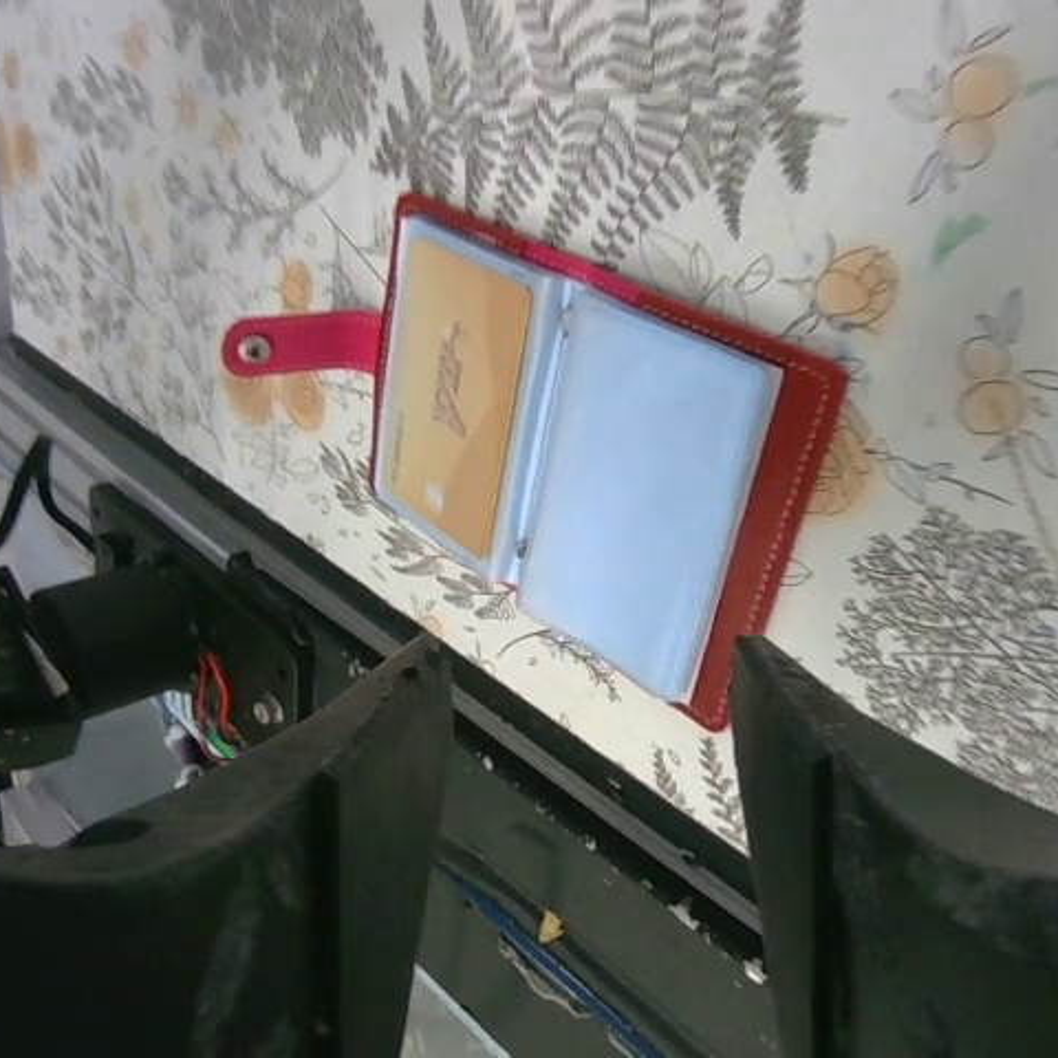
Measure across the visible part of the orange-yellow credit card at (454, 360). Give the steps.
True span ≈ 8.5 cm
Endpoints: (428, 521), (472, 258)
Apparent span = √((472 - 428)² + (521 - 258)²) = 267 px
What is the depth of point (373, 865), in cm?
9.5
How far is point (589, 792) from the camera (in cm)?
30.6
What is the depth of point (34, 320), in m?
0.52
